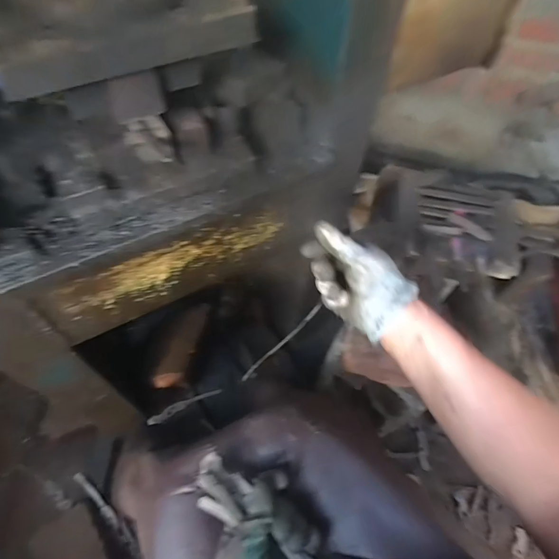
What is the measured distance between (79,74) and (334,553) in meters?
0.502

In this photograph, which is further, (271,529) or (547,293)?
(547,293)

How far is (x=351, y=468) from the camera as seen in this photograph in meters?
0.414

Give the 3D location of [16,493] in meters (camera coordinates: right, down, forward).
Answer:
(-0.603, 0.491, 0.849)

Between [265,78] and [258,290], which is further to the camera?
[258,290]

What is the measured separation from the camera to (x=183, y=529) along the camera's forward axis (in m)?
0.395

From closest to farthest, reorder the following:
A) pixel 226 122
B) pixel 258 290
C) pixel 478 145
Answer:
pixel 226 122 < pixel 258 290 < pixel 478 145

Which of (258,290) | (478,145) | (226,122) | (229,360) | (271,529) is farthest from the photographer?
(478,145)

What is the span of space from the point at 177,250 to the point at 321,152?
0.227 m

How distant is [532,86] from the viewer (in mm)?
1089

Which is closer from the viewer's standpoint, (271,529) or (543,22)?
(271,529)

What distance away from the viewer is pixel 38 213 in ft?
1.287

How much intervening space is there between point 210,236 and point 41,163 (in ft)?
0.658

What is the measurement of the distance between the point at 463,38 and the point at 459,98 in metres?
0.763

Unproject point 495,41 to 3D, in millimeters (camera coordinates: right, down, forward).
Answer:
(297, -327, 508)

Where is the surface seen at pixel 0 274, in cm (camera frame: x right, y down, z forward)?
(-27.4, -0.5, 36.4)

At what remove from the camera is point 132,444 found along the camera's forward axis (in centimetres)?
79.9

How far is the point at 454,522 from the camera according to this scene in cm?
82.2

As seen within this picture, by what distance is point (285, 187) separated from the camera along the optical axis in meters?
0.506

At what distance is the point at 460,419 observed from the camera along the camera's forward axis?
32.6 cm

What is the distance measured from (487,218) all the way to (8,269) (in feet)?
2.141

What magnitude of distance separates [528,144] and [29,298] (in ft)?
4.517

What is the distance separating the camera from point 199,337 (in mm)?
952
